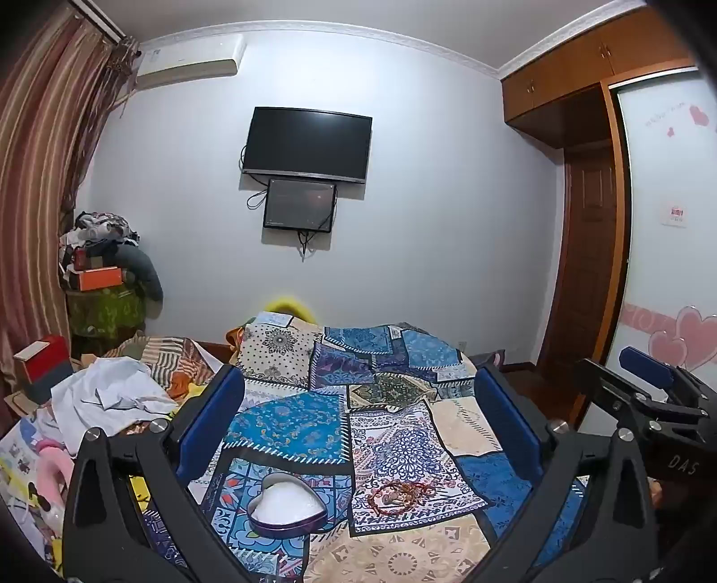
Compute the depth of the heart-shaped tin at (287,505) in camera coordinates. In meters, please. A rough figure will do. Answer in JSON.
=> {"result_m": 0.3}
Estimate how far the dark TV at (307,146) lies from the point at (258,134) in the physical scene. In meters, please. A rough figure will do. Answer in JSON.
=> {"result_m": 0.3}
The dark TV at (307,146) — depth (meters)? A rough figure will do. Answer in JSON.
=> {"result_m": 1.4}
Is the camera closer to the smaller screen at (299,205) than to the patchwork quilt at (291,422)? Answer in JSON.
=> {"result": false}
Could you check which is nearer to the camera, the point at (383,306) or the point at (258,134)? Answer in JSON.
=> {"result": "point at (258,134)"}
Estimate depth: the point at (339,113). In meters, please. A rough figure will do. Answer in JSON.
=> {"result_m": 1.4}
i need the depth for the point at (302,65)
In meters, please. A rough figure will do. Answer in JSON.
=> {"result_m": 1.4}
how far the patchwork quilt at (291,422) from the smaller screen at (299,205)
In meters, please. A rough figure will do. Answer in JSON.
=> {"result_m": 1.3}
